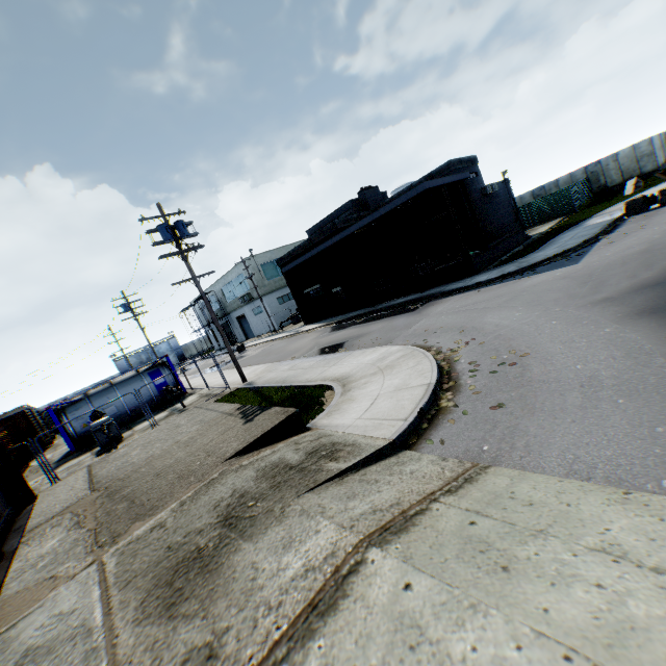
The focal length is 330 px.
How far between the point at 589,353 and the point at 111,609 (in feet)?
28.1

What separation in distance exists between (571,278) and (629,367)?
7464mm

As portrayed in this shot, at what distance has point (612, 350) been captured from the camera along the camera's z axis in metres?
6.21

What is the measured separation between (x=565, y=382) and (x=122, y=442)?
59.9ft

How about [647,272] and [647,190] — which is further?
[647,190]

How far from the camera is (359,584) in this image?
2.98 metres

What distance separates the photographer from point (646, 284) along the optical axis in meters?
8.41

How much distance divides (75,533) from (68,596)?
2.54 m

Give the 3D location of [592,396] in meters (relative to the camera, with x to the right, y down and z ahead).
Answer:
(4.04, 1.00, 5.19)

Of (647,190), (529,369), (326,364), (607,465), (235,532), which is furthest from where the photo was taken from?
(647,190)

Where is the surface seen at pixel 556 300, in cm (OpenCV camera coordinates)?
(680, -100, 1015)

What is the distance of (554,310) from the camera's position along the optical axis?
30.8 feet

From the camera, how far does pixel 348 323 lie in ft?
80.0

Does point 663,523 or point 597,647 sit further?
point 663,523

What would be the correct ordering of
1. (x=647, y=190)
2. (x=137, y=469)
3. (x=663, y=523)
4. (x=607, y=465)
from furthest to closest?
(x=647, y=190) > (x=137, y=469) > (x=607, y=465) > (x=663, y=523)

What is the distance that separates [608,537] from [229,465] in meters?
6.03

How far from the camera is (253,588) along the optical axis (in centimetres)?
344

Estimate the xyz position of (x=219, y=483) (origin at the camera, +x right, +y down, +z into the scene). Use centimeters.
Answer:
(-211, 278, 616)

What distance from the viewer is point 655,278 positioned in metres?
8.57

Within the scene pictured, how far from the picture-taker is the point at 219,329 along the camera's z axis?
17328 mm

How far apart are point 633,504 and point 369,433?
4047 millimetres

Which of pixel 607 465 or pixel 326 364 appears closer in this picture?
pixel 607 465

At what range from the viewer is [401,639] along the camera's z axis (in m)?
2.42
